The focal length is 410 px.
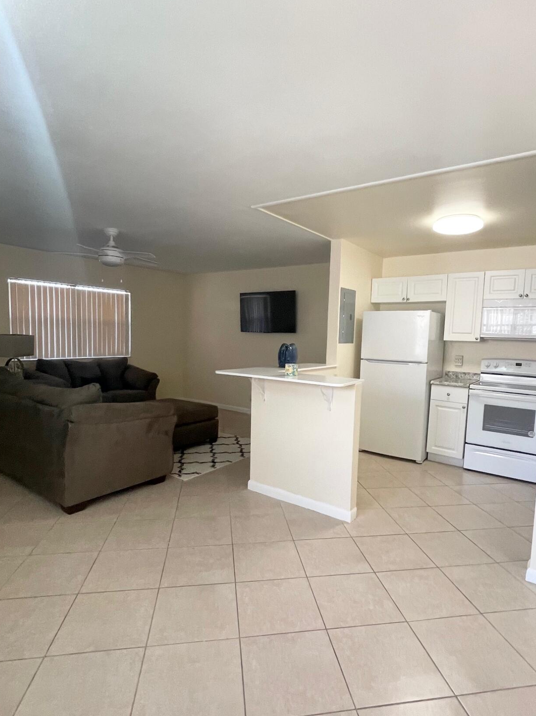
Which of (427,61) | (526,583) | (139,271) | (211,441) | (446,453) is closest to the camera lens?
(427,61)

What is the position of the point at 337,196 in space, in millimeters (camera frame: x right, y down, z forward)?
(492, -1125, 2888)

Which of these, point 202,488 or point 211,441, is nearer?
point 202,488

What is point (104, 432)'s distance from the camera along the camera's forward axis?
3015 millimetres

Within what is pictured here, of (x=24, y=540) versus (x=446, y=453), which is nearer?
(x=24, y=540)

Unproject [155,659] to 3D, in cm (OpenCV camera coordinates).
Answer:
(-46, 124, 163)

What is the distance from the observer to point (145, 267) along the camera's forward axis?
662 centimetres

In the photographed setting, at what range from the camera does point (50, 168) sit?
265 cm

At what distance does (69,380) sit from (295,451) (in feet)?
11.8

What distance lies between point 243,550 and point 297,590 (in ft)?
1.64

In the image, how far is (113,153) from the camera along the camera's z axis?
7.86 ft

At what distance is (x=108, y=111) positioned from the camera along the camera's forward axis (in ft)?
6.37

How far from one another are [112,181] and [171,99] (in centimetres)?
121

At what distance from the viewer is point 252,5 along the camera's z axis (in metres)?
1.30

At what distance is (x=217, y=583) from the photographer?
2125mm

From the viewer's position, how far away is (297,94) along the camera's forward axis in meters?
1.74

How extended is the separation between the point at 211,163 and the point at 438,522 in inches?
112

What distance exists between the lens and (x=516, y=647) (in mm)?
1681

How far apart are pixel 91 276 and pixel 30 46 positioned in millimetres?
4825

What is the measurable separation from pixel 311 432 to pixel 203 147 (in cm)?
200

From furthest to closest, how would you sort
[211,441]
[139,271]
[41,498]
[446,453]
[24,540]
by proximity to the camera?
1. [139,271]
2. [211,441]
3. [446,453]
4. [41,498]
5. [24,540]

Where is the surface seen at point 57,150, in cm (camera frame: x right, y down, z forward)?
(-116, -114, 237)

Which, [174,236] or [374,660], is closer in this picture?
[374,660]
